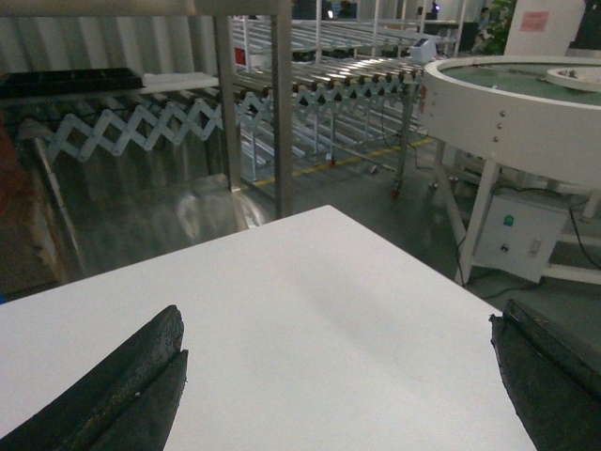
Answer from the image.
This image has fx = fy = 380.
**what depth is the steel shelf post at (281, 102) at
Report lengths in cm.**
about 93.6 cm

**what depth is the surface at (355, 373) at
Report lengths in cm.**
about 40.1 cm

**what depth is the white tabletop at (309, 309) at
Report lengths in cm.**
about 49.0 cm

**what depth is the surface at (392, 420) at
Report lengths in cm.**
about 35.5 cm

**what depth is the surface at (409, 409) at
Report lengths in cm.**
about 36.5 cm

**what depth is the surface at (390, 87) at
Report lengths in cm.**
about 216.6 cm

